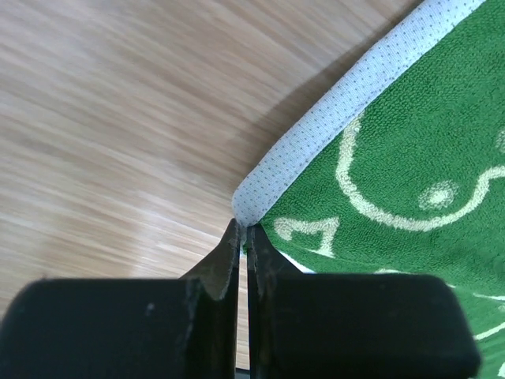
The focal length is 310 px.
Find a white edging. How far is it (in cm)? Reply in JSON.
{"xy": [435, 17], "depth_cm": 11.6}
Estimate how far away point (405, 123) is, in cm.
14.0
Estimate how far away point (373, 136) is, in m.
0.14
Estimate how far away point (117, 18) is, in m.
0.11
